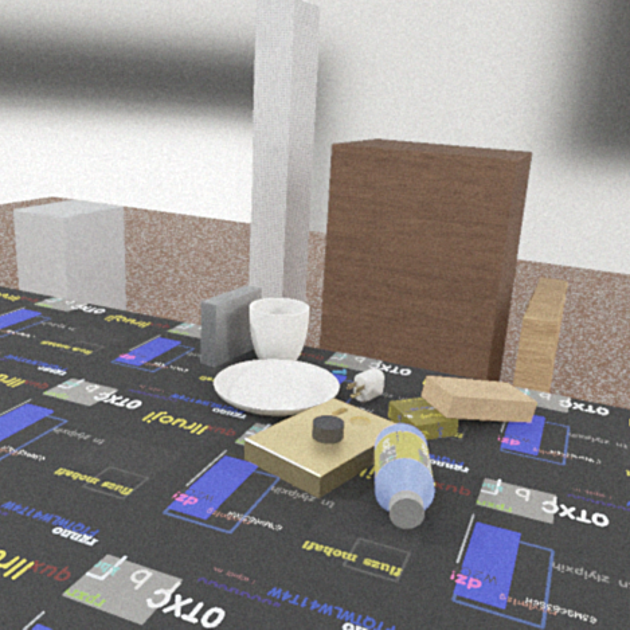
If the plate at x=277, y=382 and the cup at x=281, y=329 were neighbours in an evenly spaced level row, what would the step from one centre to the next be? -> roughly 12 centimetres
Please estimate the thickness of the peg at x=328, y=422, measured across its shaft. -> roughly 3 centimetres
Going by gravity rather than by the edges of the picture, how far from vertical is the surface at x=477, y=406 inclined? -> roughly 0°
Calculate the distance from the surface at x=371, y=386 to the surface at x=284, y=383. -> roughly 12 centimetres
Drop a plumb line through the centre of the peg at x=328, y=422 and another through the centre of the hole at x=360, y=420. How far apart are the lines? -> roughly 5 centimetres
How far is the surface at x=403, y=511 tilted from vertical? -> roughly 0°
